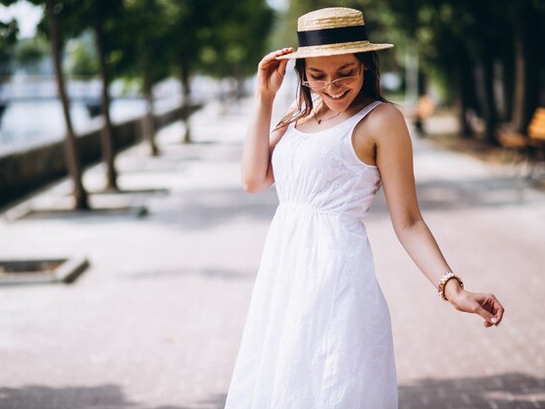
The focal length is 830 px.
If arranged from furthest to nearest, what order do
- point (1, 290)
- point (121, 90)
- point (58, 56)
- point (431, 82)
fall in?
1. point (431, 82)
2. point (121, 90)
3. point (58, 56)
4. point (1, 290)

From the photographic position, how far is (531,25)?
17.1 metres

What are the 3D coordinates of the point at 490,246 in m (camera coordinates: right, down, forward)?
(2.40, 0.46, 9.12)

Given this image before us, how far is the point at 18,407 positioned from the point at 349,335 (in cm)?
284

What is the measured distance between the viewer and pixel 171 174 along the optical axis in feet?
56.6

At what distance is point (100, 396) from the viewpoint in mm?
4904

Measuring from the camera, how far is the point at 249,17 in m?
33.4

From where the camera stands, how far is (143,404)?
15.7 ft

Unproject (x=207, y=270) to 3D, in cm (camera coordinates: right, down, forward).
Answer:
(-65, 66, 831)

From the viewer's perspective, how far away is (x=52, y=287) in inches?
304

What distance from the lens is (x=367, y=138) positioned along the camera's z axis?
8.67ft

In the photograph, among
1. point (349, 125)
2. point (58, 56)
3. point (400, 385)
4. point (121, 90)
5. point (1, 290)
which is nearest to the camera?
point (349, 125)

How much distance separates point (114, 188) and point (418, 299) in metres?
8.16

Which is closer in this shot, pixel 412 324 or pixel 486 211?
pixel 412 324

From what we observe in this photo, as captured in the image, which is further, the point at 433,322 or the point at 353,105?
the point at 433,322

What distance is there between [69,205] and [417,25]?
13.8 m

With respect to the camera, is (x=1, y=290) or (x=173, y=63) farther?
(x=173, y=63)

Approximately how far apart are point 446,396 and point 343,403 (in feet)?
7.71

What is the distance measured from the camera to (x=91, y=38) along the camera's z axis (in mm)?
16460

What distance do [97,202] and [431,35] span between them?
12.2 metres

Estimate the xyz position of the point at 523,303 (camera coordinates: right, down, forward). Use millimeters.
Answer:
(2065, 813, 6813)

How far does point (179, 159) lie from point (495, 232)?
11.5 meters

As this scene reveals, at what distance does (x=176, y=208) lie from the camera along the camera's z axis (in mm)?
12543
